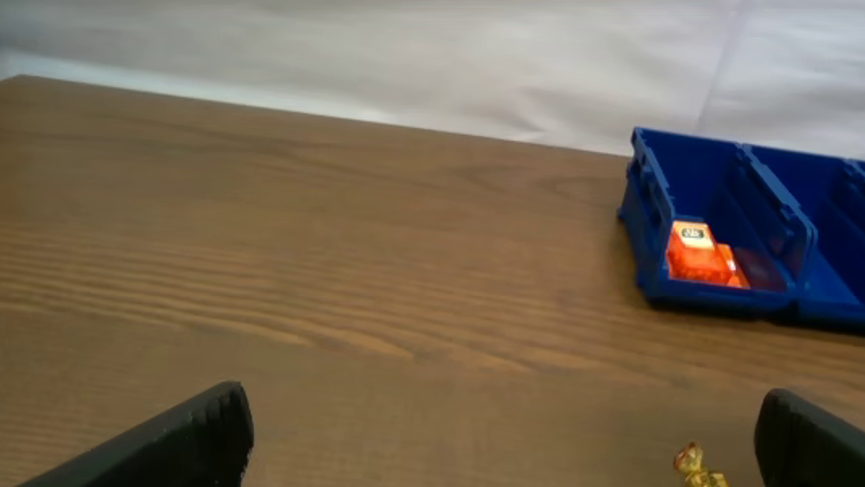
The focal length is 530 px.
[request] What's the left-right separation from the fingertips to the tray at column 796, row 241?
[reply] right by 19.2 centimetres
[request] How far off are the gripper fingertips from the gold candy at column 702, row 486?
[reply] 21.5 centimetres
[request] How far should the hand move laterally to line up with the orange candies at column 702, row 251?
[reply] right by 13.9 centimetres
[request] If the gripper moves 10 centimetres in the direction it points, is it still short of the tray at column 796, row 241, or not? Answer yes or no.
[reply] yes
[request] how far away is the orange candies at column 702, row 251 from the camera in this shot
[reply] 39.4 centimetres
